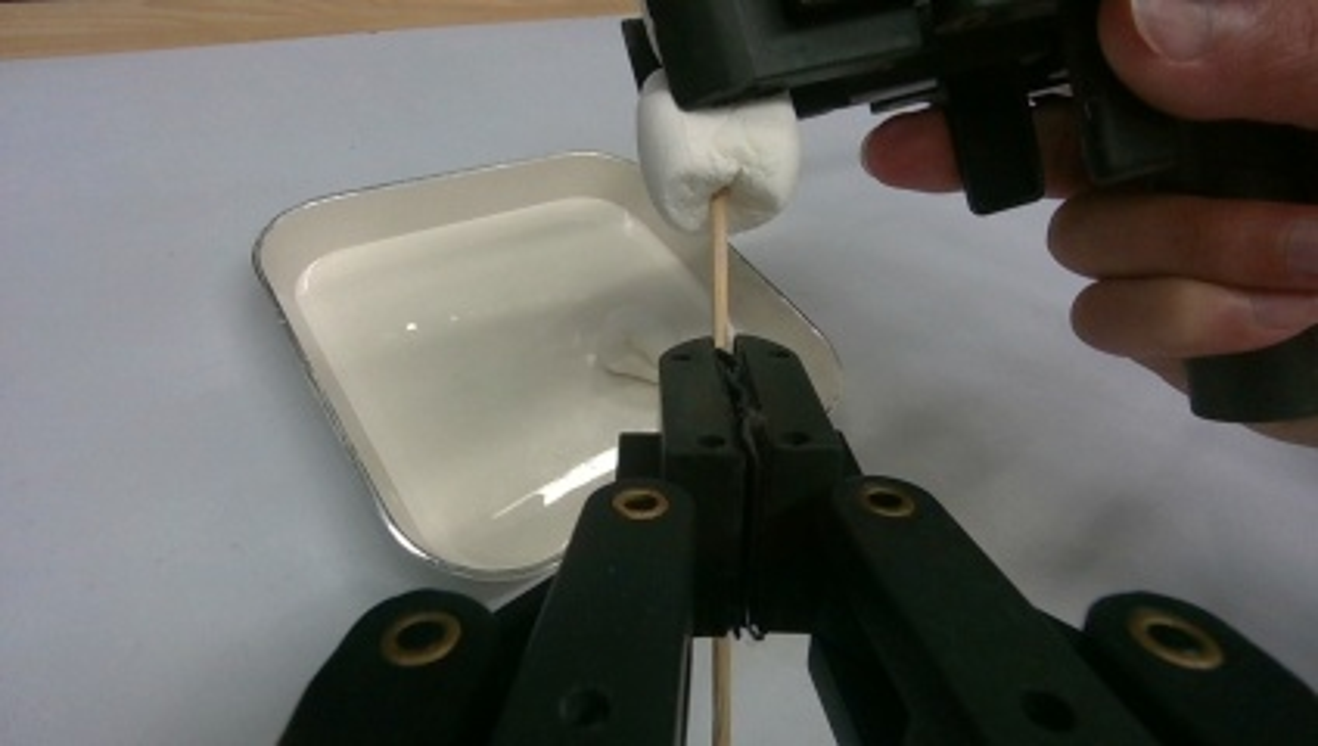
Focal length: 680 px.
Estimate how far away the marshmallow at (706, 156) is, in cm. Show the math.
True size ≈ 2.2 cm
Endpoints: (638, 143), (797, 175)
Size in the image = √((797 - 638)² + (175 - 143)²) = 162 px
Distance = focal length × true size / size in the image = 680 × 2.2 / 162 = 9.2 cm
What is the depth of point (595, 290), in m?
0.246
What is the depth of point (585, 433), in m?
0.203
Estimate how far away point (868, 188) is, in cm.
34.5
